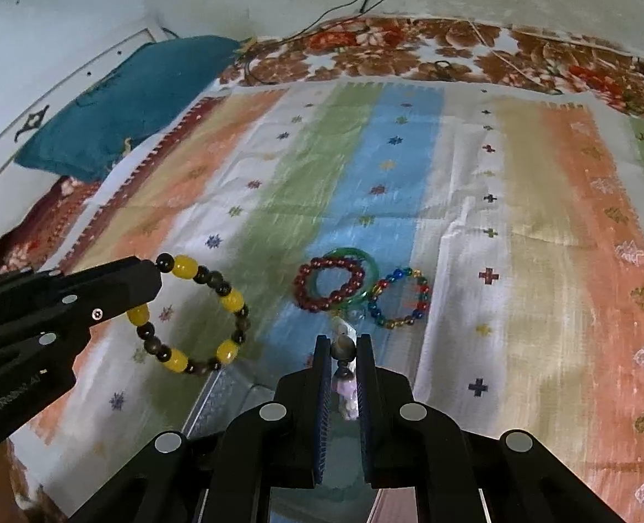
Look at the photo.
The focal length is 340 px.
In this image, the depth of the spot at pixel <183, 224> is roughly 46 centimetres.
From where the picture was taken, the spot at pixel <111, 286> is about 12 centimetres away.
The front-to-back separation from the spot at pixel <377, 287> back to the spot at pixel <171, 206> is 17 centimetres.
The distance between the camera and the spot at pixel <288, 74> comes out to 76 centimetres.
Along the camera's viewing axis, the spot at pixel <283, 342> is 32 centimetres out.
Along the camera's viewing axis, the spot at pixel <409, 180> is 42 centimetres out.
